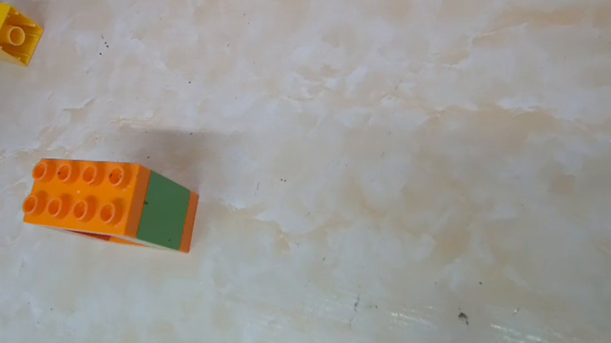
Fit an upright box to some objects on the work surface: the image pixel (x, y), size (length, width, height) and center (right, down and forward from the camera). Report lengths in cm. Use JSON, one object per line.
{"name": "orange and green block", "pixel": [131, 203], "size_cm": [6.4, 3.3, 6.2], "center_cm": [-9.7, 1.9, 23.8]}
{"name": "green toy block", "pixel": [163, 220], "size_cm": [3.0, 0.6, 4.3], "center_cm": [-6.9, 2.2, 23.9]}

